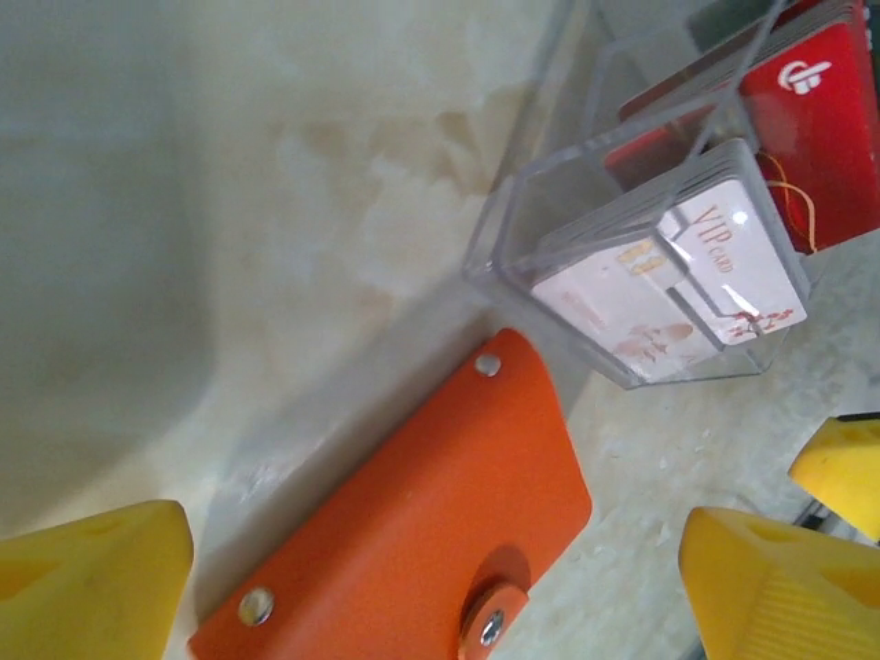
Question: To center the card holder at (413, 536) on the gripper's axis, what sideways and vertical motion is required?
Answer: left by 0.5 cm, down by 2.4 cm

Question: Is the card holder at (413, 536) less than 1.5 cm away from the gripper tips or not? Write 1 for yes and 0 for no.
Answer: 0

